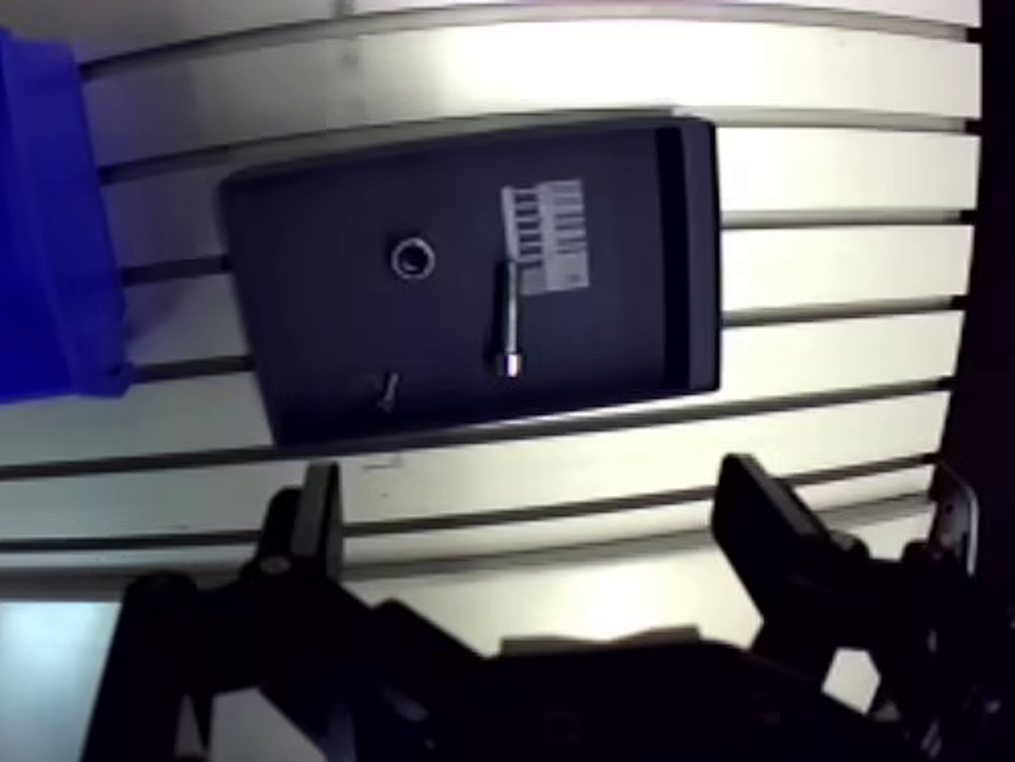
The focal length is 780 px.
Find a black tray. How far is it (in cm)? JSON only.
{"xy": [637, 305], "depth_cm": 34.9}
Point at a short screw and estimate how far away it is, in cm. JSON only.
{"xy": [387, 390], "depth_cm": 36.2}
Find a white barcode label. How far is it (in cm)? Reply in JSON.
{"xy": [543, 209], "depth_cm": 33.2}
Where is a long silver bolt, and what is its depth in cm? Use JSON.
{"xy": [507, 325], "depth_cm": 34.4}
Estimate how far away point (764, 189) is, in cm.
33.2
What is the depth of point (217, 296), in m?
0.357
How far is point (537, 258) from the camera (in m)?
0.341
